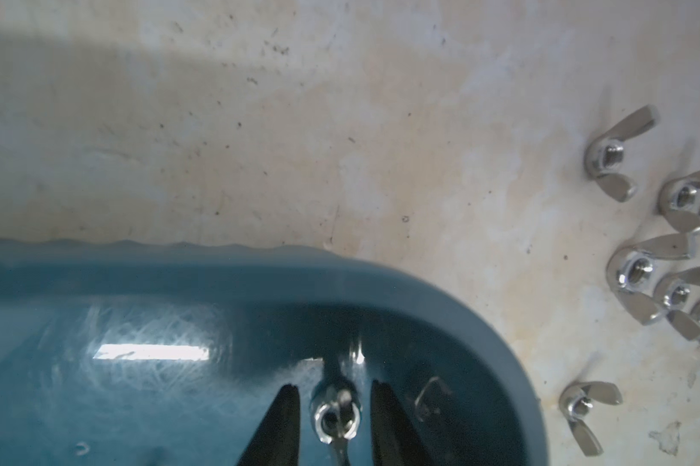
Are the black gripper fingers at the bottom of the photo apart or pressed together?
Apart
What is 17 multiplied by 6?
102
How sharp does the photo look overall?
It looks somewhat soft and slightly blurry rather than crisp.
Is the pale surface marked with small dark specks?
Yes, small dark specks are scattered across the pale surface.
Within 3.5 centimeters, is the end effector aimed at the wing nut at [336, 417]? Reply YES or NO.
YES
